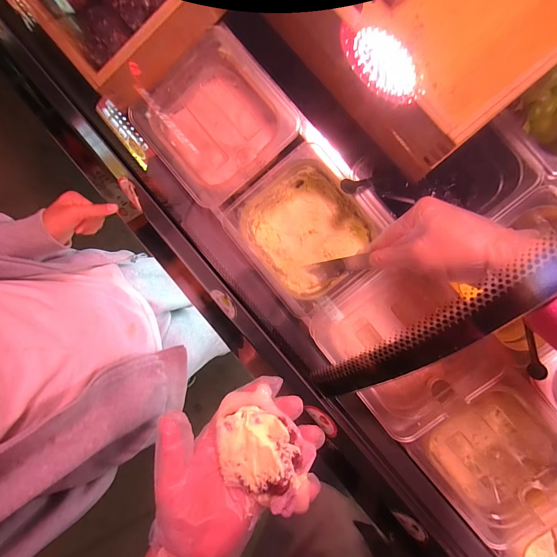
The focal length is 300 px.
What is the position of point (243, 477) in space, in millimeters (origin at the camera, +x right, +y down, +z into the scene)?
(-32, 184, 282)

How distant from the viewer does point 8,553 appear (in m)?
0.319

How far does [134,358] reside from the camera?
17.10 inches

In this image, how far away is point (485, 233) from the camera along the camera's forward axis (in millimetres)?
243

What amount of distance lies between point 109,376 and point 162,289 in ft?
0.865

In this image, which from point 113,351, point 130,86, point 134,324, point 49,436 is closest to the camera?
point 49,436

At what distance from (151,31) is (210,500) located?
0.491 metres

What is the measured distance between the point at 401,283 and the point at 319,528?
472 mm

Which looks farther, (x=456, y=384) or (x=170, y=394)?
(x=170, y=394)

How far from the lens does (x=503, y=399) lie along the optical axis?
38.9 cm

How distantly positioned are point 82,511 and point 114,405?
16.1 centimetres

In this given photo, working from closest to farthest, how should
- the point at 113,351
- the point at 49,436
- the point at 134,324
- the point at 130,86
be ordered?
1. the point at 49,436
2. the point at 130,86
3. the point at 113,351
4. the point at 134,324

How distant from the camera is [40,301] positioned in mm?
347

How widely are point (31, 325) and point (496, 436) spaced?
558 mm

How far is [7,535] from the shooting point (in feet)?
1.067

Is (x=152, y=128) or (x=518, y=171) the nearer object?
(x=518, y=171)

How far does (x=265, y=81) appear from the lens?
1.195 ft

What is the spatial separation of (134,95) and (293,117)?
7.77 inches

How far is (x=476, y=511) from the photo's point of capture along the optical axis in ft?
1.226

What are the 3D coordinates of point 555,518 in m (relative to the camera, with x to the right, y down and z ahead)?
(0.329, 0.286, 0.361)

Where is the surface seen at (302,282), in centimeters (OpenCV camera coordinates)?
(3.3, 0.6, 40.8)

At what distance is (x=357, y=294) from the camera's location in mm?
369

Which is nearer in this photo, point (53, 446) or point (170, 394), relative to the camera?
point (53, 446)
